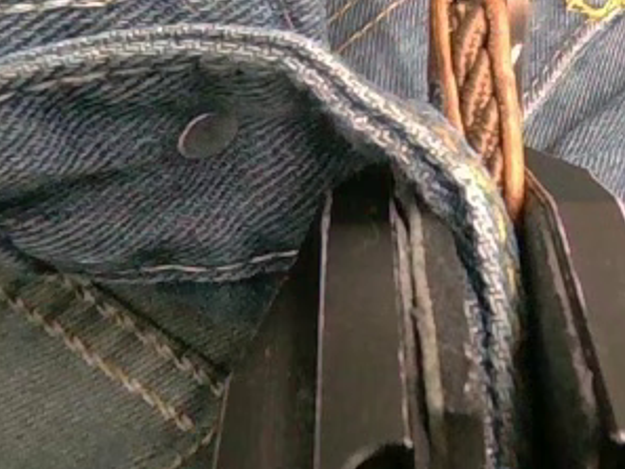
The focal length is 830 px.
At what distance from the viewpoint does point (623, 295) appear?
6.5 centimetres

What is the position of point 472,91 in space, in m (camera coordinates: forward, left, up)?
(0.084, -0.017, 0.015)

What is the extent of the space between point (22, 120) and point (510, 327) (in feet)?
0.173

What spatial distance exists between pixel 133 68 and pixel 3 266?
2.03 inches

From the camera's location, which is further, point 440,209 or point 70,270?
point 70,270

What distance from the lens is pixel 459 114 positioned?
0.083 metres

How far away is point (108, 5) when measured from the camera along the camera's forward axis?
81 mm

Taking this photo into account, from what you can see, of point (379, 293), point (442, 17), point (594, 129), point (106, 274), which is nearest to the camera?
point (379, 293)

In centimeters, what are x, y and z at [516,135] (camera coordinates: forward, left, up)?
(7.9, -2.0, 1.0)

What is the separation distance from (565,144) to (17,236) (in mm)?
92

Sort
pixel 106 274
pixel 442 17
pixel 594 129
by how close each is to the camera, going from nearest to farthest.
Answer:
pixel 442 17, pixel 106 274, pixel 594 129

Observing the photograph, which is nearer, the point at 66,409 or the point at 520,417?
the point at 520,417

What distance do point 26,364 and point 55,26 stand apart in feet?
0.175

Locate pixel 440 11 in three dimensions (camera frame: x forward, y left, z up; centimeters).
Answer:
(9.0, -1.4, 2.5)

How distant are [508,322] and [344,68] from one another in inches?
1.14

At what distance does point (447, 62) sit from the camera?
0.287 ft

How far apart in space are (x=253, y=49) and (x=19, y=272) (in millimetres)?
58

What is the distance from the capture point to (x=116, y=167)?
0.094 meters

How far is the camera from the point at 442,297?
0.226 feet

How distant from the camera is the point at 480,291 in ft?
0.229

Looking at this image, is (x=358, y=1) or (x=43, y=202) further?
(x=358, y=1)

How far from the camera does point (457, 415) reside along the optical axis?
0.063 m

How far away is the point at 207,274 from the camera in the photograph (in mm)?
111
